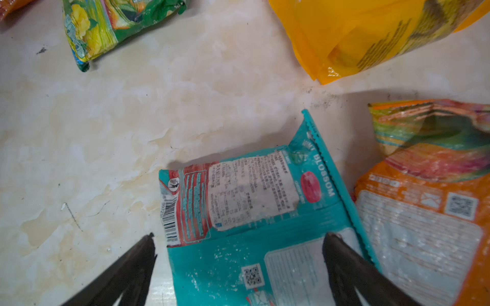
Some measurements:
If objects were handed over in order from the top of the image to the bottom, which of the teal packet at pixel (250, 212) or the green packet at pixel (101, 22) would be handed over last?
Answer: The teal packet
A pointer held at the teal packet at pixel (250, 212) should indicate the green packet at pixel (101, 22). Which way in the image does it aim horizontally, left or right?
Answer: Left
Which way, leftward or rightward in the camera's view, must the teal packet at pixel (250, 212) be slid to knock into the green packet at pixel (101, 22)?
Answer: Leftward
